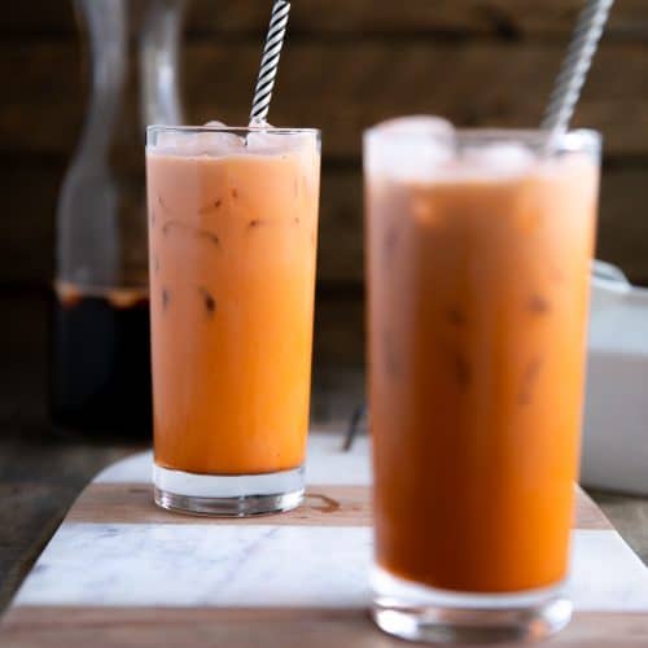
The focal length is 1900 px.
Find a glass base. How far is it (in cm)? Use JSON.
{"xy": [465, 612], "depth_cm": 56.8}
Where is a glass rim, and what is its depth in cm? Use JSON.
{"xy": [504, 138], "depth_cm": 55.1}
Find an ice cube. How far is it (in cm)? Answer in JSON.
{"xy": [410, 148], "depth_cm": 55.9}
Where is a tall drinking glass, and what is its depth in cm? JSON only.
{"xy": [477, 373], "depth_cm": 55.9}
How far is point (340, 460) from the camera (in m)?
0.796
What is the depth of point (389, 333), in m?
0.571
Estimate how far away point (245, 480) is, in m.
0.708
